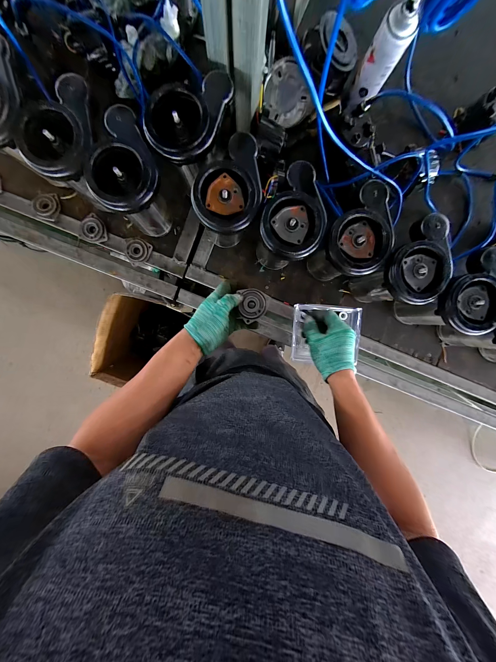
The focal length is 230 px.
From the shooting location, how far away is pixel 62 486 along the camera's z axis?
0.242m

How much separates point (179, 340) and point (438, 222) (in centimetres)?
51.9

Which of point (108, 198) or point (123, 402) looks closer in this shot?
point (123, 402)

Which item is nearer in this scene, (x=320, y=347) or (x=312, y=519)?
(x=312, y=519)

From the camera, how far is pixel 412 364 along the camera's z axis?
620mm

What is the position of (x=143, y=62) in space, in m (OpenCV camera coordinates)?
(-0.226, -0.584, 0.491)

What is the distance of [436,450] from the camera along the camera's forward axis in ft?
4.987

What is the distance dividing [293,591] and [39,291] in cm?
182.8

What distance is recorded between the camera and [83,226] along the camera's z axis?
557 millimetres

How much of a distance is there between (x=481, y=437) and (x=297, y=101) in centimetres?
200.7

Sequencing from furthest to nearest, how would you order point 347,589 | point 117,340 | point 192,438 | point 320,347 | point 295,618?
1. point 117,340
2. point 320,347
3. point 192,438
4. point 347,589
5. point 295,618

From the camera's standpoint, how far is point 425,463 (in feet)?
5.034

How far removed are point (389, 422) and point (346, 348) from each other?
1.527 m

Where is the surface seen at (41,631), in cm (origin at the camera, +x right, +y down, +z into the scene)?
(-12.1, 17.5, 13.2)

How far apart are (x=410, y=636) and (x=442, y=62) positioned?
41.70 inches

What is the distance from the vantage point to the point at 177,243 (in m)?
0.577

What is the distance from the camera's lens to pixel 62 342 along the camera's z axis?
56.50 inches

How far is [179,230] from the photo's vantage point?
575mm

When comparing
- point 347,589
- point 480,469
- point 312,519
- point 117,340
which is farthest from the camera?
point 480,469

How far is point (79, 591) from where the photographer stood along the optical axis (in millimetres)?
144

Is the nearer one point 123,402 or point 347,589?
point 347,589

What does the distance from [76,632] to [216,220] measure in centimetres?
47.1

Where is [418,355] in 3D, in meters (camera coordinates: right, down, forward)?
(0.464, 0.067, 0.616)
